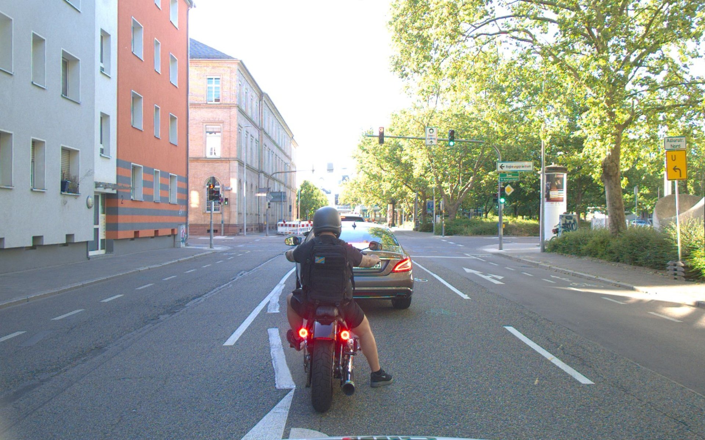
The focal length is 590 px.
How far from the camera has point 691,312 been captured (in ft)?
34.1

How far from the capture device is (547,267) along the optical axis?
20519mm

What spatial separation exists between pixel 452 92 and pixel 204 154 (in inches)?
1152

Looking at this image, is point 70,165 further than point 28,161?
Yes

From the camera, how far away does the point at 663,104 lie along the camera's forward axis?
21347mm

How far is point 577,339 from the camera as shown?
25.5ft

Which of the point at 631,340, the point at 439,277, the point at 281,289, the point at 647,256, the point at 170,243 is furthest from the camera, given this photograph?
the point at 170,243

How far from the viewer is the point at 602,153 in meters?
23.8

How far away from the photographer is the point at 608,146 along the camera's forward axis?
19113mm

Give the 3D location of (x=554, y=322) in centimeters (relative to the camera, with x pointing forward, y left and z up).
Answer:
(909, -301, -154)

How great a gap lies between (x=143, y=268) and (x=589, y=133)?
15.2 m

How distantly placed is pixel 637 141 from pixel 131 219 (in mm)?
20530

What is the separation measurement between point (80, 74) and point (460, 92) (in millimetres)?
14116

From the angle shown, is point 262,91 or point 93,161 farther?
point 262,91

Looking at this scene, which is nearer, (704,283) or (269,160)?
(704,283)

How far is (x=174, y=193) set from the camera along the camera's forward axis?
2944 centimetres

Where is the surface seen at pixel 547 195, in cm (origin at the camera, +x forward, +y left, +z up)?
(3228, -1031, 109)

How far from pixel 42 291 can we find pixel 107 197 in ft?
32.8

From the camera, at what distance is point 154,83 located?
84.8 feet

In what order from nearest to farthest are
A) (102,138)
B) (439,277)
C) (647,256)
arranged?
1. (439,277)
2. (647,256)
3. (102,138)

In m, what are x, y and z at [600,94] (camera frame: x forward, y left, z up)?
(18.75, -7.65, 3.70)

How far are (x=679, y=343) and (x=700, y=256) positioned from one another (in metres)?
8.43

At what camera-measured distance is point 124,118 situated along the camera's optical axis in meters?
22.4
